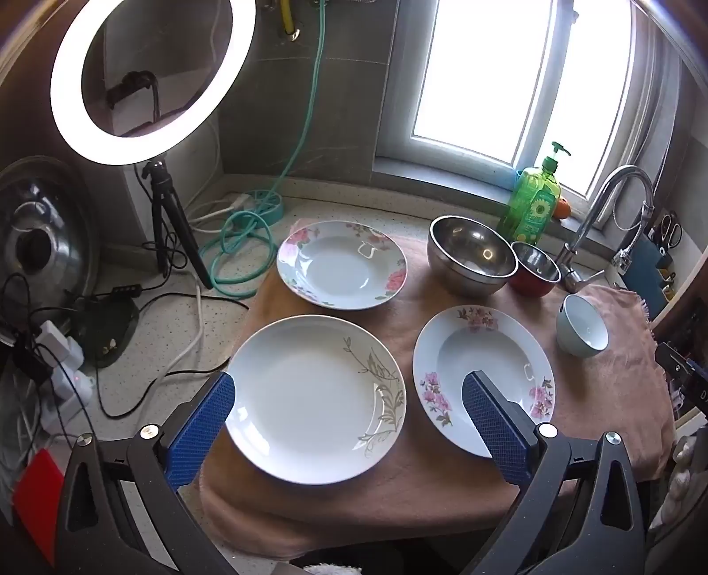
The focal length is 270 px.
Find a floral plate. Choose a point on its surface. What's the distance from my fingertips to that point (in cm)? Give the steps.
Where the fingertips would meet: at (348, 364), depth ~ 13.1 cm
Floral plate: at (335, 264), depth ~ 40.5 cm
Forward = object depth - fingertip depth = 40.5 - 13.1 = 27.4 cm
Right of the fingertips ~ -2.0 cm
Down from the fingertips ~ -7.8 cm
Straight-line distance = sqrt(forward**2 + right**2 + down**2) = sqrt(27.4**2 + (-2.0)**2 + (-7.8)**2) = 28.6 cm
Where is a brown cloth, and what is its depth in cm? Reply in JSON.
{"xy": [429, 488], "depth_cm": 21.4}
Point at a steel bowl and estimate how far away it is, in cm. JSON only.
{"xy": [470, 258], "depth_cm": 40.0}
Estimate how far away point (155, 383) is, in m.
0.27
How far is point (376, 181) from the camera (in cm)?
56.1
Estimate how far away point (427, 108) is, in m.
0.54
